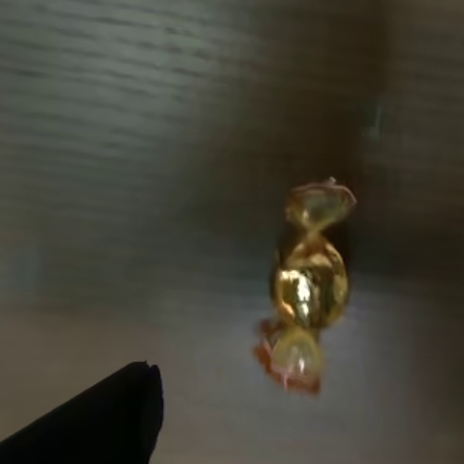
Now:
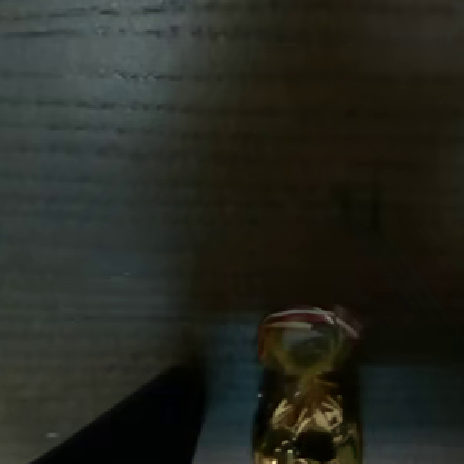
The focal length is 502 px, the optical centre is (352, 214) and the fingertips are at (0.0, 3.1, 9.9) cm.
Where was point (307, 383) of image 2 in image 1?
[315, 234]
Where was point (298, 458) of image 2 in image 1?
[305, 278]
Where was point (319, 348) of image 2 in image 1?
[328, 209]
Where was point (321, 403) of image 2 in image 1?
[324, 244]
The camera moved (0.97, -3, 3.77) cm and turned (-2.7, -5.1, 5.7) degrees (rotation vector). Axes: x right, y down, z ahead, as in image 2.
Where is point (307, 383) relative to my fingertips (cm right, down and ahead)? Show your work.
In image 1: (315, 234)
Lens distortion: small
Without the rotation = (315, 234) rotated by (2.7, 5.1, -5.7) degrees = (361, 212)
Disparity in y = 212 - 383 = -171 px
Pixels from centre = 212 - 214 = -2 px
Depth = (focal length * move down - pixels from centre * move ahead) / disparity = (502 * (-3) - (-2) * 3.77) / (-171) = (-1506 - (-7.54)) / (-171) = -1498.46 / (-171) = 8.8 cm
Right of the camera = (x - centre x) * depth / focal length = (307 - 352) * 8.8 / 502 = -0.8 cm
Down from the camera = (y - centre y) * depth / focal length = (383 - 214) * 8.8 / 502 = 3.0 cm
From the fingertips = (right, down, depth) - fingertips = (-0.8, 3.0, 8.8) - (0.0, 3.1, 9.9) = (-0.8, -0.1, -1.1) cm
Between the fingers? yes
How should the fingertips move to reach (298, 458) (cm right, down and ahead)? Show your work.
In image 1: (305, 278)
Lens distortion: small
Without the rotation = (305, 278) rotated by (2.7, 5.1, -5.7) degrees = (355, 256)
Disparity in y = 256 - 458 = -202 px
Pixels from centre = 256 - 214 = 42 px
Depth = (focal length * move down - pixels from centre * move ahead) / disparity = (502 * (-3) - 42 * 3.77) / (-202) = (-1506 - 158.34) / (-202) = -1664.34 / (-202) = 8.2 cm
Right of the camera = (x - centre x) * depth / focal length = (298 - 352) * 8.2 / 502 = -0.9 cm
Down from the camera = (y - centre y) * depth / focal length = (458 - 214) * 8.2 / 502 = 4.0 cm
From the fingertips = (right, down, depth) - fingertips = (-0.9, 4.0, 8.2) - (0.0, 3.1, 9.9) = (-0.9, 0.9, -1.7) cm
Between the fingers? yes
